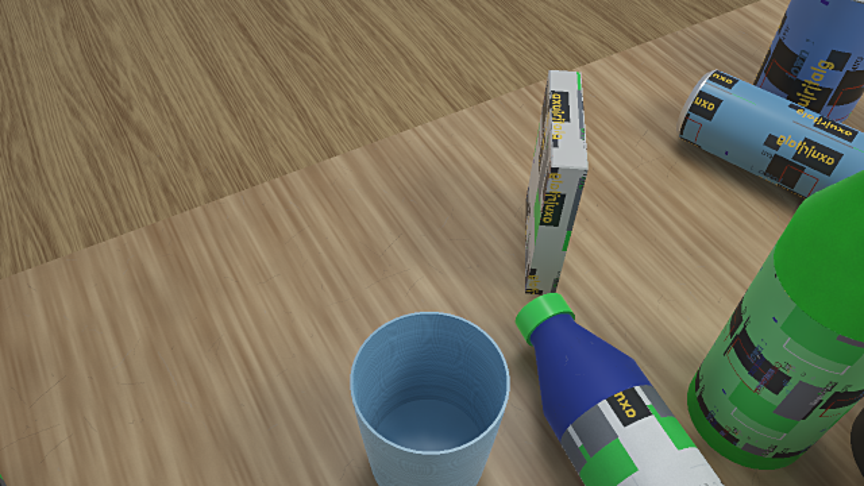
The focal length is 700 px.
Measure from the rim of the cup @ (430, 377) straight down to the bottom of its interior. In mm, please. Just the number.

76

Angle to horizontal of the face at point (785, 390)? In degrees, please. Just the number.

90

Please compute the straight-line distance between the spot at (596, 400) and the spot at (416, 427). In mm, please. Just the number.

96

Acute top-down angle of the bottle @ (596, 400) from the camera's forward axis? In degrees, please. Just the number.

25

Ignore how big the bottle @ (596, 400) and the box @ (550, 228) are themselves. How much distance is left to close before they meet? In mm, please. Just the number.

23

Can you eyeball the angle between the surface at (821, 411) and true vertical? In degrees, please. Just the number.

0

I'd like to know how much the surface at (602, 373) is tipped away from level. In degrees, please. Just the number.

4

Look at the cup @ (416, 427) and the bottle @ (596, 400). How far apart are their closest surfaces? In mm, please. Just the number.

28

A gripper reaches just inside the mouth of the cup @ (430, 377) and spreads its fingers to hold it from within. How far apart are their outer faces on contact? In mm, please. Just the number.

66

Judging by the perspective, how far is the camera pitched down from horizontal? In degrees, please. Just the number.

50

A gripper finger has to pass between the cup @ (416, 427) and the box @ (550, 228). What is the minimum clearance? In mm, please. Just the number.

84

